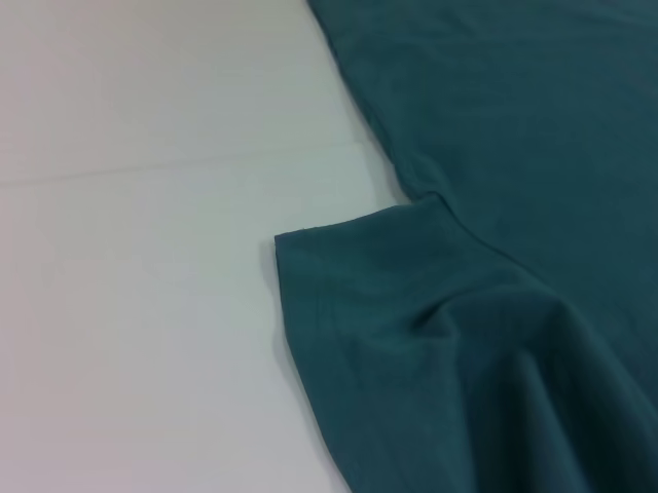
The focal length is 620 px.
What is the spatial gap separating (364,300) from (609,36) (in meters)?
0.326

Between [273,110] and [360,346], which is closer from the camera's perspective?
[360,346]

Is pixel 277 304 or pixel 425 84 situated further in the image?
pixel 425 84

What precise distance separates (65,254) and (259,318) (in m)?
0.096

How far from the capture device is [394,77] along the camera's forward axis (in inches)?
16.01

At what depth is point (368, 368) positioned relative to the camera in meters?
0.247

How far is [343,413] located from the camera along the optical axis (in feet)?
0.770

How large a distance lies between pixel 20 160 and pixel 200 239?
0.115 m

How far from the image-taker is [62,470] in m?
0.214

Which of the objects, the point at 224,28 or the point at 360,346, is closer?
the point at 360,346

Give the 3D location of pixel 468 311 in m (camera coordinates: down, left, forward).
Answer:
(0.026, -0.062, 0.267)

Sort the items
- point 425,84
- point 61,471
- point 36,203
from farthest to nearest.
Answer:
point 425,84 > point 36,203 > point 61,471

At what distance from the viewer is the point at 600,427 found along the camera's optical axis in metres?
0.232

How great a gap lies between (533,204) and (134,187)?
7.98 inches

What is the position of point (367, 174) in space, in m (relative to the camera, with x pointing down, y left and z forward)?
(-0.041, -0.024, 0.336)

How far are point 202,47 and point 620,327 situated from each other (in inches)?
12.23

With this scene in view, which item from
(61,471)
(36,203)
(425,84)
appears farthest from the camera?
(425,84)

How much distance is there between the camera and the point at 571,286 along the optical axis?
10.99 inches

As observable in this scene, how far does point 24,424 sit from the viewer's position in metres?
0.225

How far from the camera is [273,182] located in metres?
0.328

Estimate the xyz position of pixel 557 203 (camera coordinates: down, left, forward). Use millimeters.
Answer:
(-23, -120, 322)

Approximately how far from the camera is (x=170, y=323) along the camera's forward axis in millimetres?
260

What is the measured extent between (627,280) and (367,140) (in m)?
0.154
